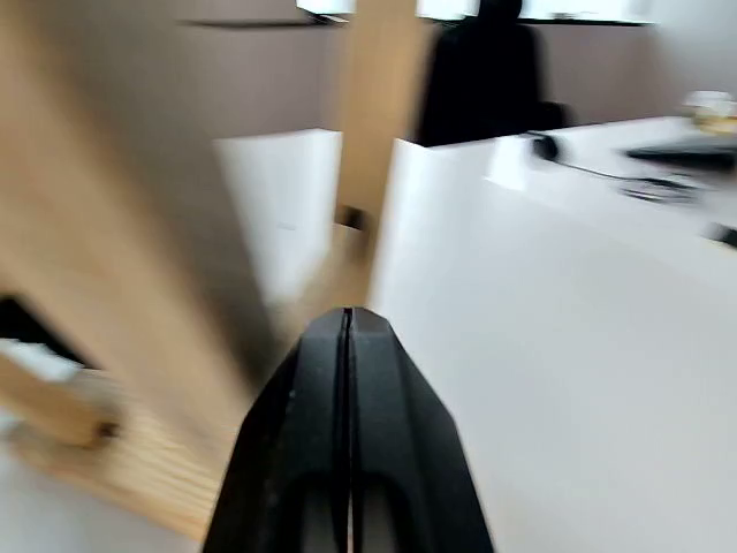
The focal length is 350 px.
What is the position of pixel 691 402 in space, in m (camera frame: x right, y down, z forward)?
(0.241, 0.077, 0.251)

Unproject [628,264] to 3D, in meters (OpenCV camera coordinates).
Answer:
(0.302, -0.036, 0.391)

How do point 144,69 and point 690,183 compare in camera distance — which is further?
point 690,183

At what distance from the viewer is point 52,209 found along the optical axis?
0.224 ft

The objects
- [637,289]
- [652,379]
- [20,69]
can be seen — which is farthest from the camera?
[637,289]

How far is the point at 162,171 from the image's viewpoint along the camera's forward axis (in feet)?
0.217

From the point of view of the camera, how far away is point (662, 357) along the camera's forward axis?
0.285 metres

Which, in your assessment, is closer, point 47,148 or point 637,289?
point 47,148

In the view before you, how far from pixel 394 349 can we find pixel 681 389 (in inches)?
12.00

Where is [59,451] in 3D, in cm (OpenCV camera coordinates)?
(-18.2, 9.5, 21.2)

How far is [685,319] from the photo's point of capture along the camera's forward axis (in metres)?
0.320

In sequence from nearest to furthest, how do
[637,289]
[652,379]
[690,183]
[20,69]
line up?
[20,69] < [652,379] < [637,289] < [690,183]

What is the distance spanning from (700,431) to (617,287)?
0.164 metres

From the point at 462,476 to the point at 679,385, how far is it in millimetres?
309

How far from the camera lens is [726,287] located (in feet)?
1.169

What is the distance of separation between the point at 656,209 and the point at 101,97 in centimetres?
65.9

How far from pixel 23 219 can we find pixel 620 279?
1.499 ft

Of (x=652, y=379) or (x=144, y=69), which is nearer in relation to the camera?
(x=144, y=69)

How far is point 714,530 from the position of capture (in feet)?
0.610

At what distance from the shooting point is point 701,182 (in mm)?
581

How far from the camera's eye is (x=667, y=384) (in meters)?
0.264

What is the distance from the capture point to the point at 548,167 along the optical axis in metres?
0.645

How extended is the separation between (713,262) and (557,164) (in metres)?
0.342
